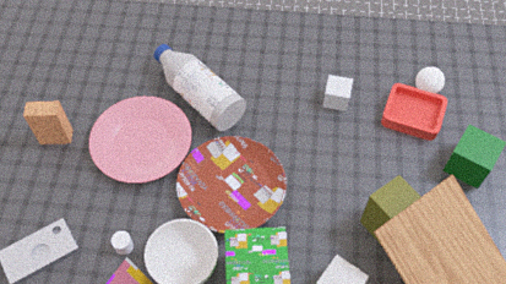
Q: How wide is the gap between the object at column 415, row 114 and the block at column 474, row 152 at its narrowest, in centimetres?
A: 3 cm
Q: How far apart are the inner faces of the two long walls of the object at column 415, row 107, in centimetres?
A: 6 cm
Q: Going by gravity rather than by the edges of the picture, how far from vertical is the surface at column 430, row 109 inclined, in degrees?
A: 89°
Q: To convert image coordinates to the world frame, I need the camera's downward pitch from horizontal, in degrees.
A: 58°
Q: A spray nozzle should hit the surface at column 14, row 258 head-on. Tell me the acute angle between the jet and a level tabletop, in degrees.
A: 90°
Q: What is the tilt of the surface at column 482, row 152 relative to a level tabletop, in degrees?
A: 0°
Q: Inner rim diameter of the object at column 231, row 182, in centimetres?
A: 15 cm
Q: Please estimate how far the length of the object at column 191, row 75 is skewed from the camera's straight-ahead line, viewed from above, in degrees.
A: 43°
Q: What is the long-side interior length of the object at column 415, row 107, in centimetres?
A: 7 cm
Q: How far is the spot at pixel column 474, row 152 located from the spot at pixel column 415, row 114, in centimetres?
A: 12 cm
